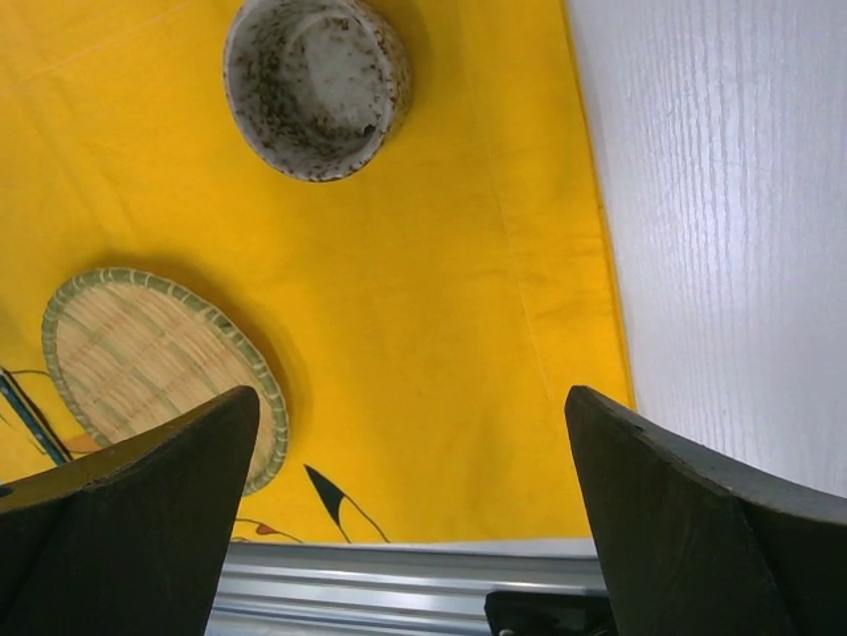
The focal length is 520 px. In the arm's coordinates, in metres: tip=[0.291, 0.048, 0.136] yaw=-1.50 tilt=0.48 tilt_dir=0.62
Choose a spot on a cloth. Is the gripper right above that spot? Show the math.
Cloth: pixel (425, 297)
Going straight down, the gripper lands at: (479, 257)
Offset right in the picture ≈ -0.027 m
Offset up in the picture ≈ -0.025 m
Picture right, in the arm's axes = (cos(yaw), sin(yaw)) = (cos(-1.50), sin(-1.50)) = (0.071, -0.997)
Picture up, in the arm's axes = (-sin(yaw), cos(yaw)) = (0.997, 0.071)
Move = offset right × picture right + offset up × picture up = -0.027 × (0.071, -0.997) + (-0.025) × (0.997, 0.071) = (-0.027, 0.025) m
Goal = tip + move = (0.291, 0.048) + (-0.027, 0.025) = (0.264, 0.073) m
Length of the move = √((-0.027)² + 0.025²) = 0.037 m
Lined up (within 0.02 m)? 0.037 ≥ 0.02, so no
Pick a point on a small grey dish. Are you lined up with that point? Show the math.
Small grey dish: pixel (315, 69)
Going straight down, the gripper lands at: (479, 257)
Offset right in the picture ≈ -0.076 m
Offset up in the picture ≈ 0.082 m
Picture right, in the arm's axes = (cos(yaw), sin(yaw)) = (cos(-1.50), sin(-1.50)) = (0.071, -0.997)
Picture up, in the arm's axes = (-sin(yaw), cos(yaw)) = (0.997, 0.071)
Move = offset right × picture right + offset up × picture up = -0.076 × (0.071, -0.997) + 0.082 × (0.997, 0.071) = (0.076, 0.082) m
Goal = tip + move = (0.291, 0.048) + (0.076, 0.082) = (0.367, 0.130) m
Length of the move = √(0.076² + 0.082²) = 0.112 m
Lined up (within 0.02 m)? 0.112 ≥ 0.02, so no
